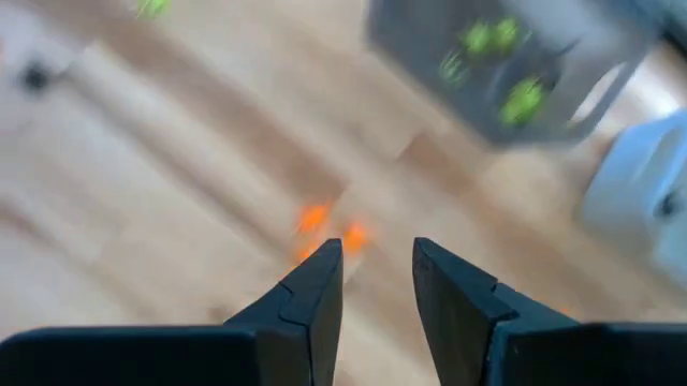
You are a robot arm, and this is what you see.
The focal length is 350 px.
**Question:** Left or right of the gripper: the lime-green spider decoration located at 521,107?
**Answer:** From what I can see, right.

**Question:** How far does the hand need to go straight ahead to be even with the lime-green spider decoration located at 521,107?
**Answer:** Roughly 234 millimetres ahead of the tips.

